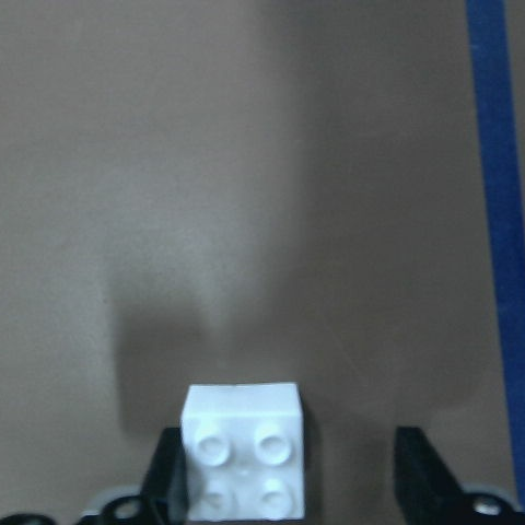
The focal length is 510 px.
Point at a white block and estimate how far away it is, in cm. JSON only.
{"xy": [240, 429], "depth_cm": 13.8}
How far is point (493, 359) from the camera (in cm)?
15.1
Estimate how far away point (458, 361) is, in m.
0.15
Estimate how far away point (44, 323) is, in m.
0.15
